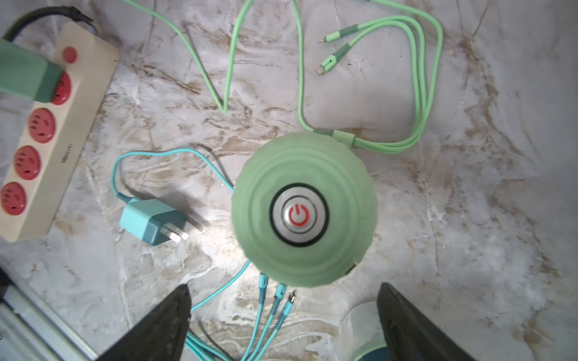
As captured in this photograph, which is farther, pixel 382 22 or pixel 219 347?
pixel 219 347

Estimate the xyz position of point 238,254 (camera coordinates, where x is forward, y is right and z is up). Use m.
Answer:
(0.223, -0.051, -0.077)

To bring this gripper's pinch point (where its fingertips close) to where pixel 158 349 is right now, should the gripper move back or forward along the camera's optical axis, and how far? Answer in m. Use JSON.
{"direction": "back", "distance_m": 0.022}

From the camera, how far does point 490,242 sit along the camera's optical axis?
0.606ft

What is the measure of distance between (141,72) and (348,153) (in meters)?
0.261

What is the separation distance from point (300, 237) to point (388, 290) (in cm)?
4.3

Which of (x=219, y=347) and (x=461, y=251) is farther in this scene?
(x=219, y=347)

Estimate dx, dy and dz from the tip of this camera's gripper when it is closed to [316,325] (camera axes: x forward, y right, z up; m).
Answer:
(0.116, 0.033, -0.092)

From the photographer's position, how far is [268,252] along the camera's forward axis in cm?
10.1

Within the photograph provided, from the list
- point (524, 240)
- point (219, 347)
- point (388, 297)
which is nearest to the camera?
point (388, 297)

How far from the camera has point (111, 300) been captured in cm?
25.1

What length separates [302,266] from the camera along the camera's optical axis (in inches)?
3.87

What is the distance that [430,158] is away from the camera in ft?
0.625

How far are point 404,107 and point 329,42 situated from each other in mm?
94

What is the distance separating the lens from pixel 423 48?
0.605 feet

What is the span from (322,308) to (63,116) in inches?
13.31

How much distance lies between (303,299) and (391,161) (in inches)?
6.24

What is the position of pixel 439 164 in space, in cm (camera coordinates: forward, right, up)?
(19.0, 14.5, 1.3)

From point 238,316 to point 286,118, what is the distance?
20.9 cm

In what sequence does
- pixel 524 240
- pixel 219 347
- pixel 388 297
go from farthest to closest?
pixel 219 347
pixel 524 240
pixel 388 297

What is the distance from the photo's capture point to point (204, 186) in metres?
0.227

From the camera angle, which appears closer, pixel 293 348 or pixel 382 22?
pixel 382 22

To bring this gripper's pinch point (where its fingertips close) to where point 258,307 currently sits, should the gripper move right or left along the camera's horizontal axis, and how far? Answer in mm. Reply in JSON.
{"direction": "left", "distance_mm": 29}

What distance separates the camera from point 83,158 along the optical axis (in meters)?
0.251

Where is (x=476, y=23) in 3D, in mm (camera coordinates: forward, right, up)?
(181, 172, 131)

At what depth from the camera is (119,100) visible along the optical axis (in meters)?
0.241

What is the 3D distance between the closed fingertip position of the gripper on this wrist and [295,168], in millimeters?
56
